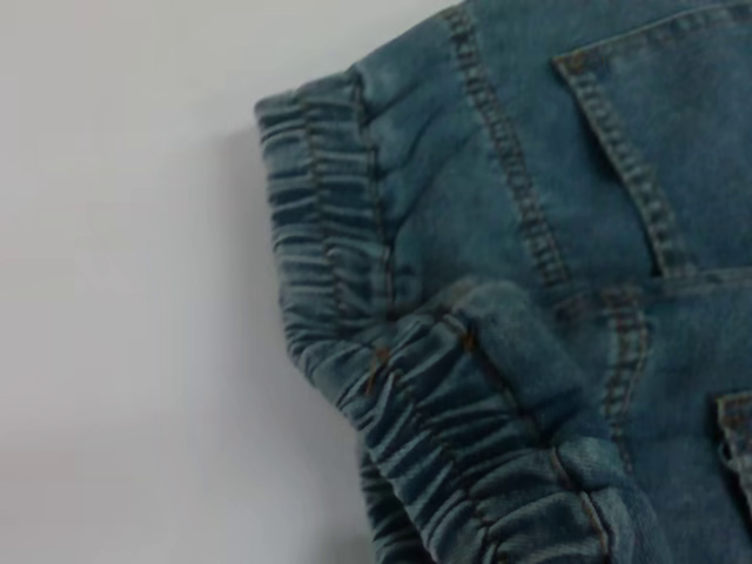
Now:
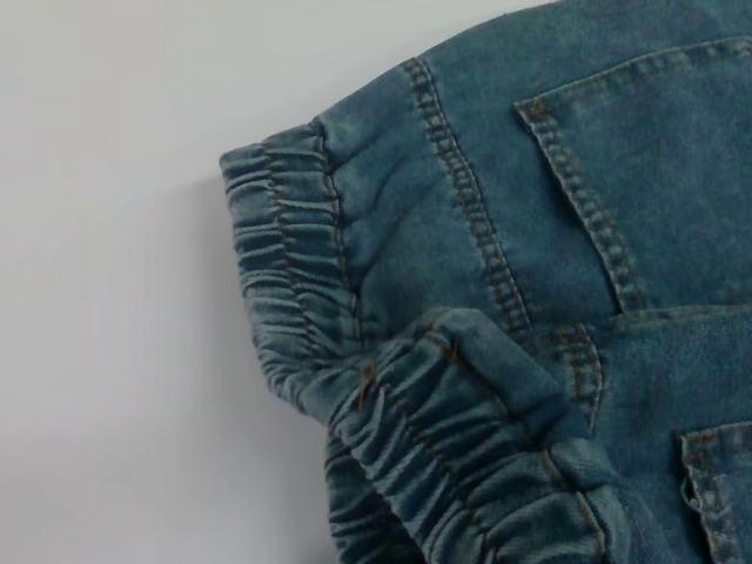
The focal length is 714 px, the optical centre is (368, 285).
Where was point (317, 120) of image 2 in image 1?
[354, 68]
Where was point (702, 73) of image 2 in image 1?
[744, 30]
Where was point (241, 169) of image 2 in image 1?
[276, 118]
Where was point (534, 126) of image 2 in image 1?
[573, 80]
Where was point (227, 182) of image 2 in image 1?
[262, 131]
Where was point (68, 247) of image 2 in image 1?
[101, 194]
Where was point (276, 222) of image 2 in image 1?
[310, 174]
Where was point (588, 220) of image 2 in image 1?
[627, 175]
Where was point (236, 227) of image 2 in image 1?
[270, 178]
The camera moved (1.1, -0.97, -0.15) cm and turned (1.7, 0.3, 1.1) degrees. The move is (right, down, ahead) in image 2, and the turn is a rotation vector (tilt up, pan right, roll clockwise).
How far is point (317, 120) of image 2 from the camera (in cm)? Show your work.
In image 1: (354, 68)
Lens distortion: small
Without the rotation = (354, 68) rotated by (-1.7, -0.3, -1.1) degrees = (346, 91)
Parallax in x = 346 − 317 = 29 px
Pixels from centre = 346 − 368 = -22 px
Depth = (focal length × move right − pixels from centre × move ahead) / parallax = (714 × 1.1 − (-22) × (-0.15)) / 29 = (785.4 − 3.3) / 29 = 782.1 / 29 = 27.0 cm
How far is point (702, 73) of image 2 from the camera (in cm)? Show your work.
In image 1: (744, 30)
Lens distortion: small
Without the rotation = (744, 30) rotated by (-1.7, -0.3, -1.1) degrees = (731, 47)
Parallax in x = 731 − 702 = 29 px
Pixels from centre = 731 − 368 = 363 px
Depth = (focal length × move right − pixels from centre × move ahead) / parallax = (714 × 1.1 − 363 × (-0.15)) / 29 = (785.4 − (-54.45)) / 29 = 839.85 / 29 = 29.0 cm
